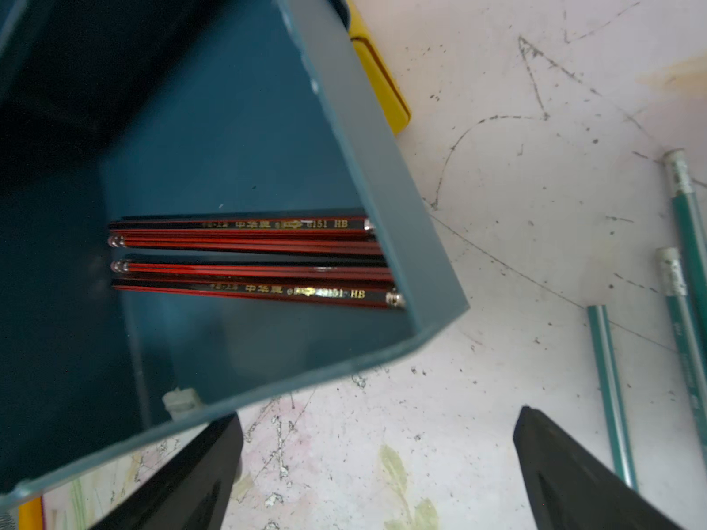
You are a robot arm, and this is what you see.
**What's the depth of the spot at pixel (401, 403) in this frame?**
0.179 meters

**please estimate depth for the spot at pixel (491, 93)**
0.166 meters

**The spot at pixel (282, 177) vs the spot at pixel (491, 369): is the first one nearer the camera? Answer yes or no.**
yes

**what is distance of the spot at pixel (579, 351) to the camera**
0.136 meters

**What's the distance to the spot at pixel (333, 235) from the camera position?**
0.117 meters

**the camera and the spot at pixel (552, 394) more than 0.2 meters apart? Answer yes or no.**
no

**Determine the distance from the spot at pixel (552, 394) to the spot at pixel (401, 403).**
0.081 meters

